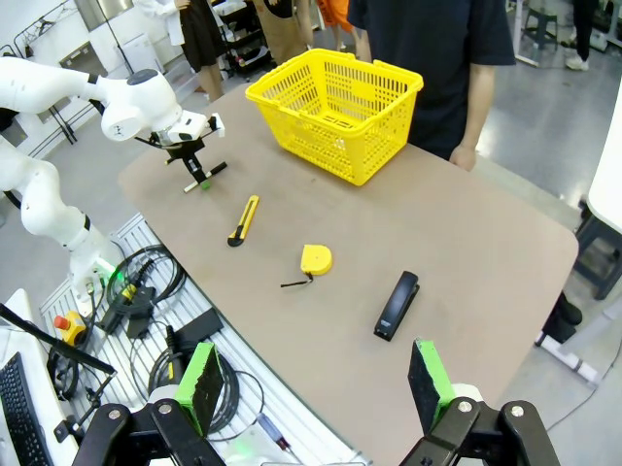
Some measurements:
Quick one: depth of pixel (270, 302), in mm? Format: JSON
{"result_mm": 661}
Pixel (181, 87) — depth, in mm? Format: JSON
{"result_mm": 3221}
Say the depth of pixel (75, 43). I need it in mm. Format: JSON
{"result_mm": 3000}
